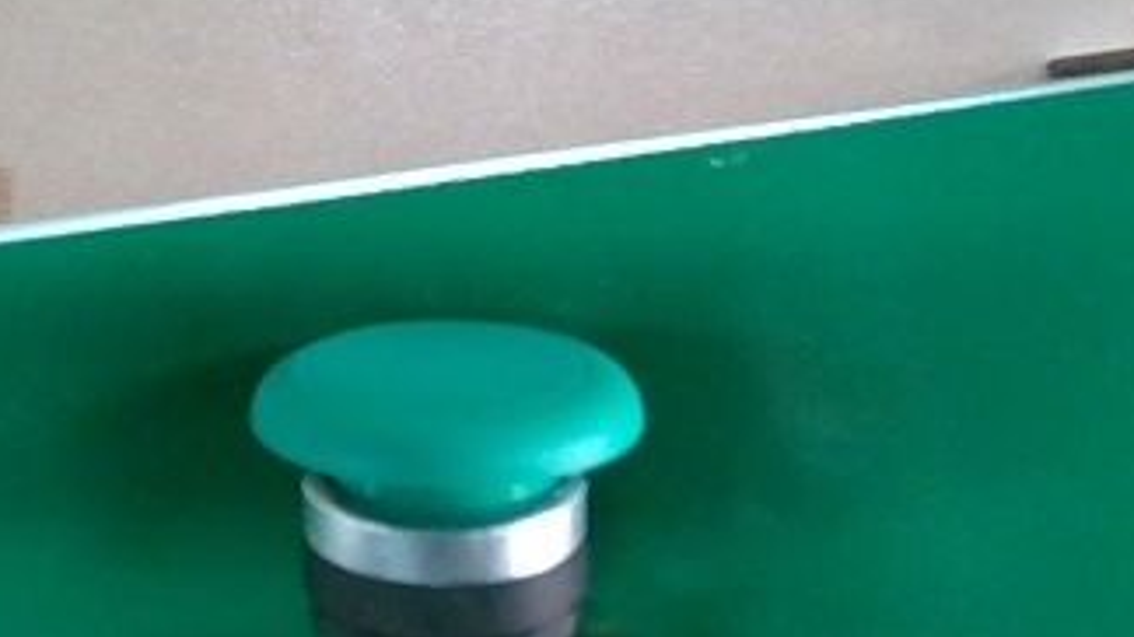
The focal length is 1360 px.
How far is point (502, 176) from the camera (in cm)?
15.3
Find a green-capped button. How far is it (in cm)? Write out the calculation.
Location: (442, 425)
Endpoints: (253, 423), (642, 423)
Size in the image = 642 - 253 = 389 px
True size ~ 3.9 cm
Distance from the camera = focal length * true size / size in the image = 1360 * 3.9 / 389 = 13.6 cm
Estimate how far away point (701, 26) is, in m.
0.22
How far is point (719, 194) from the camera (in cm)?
15.2
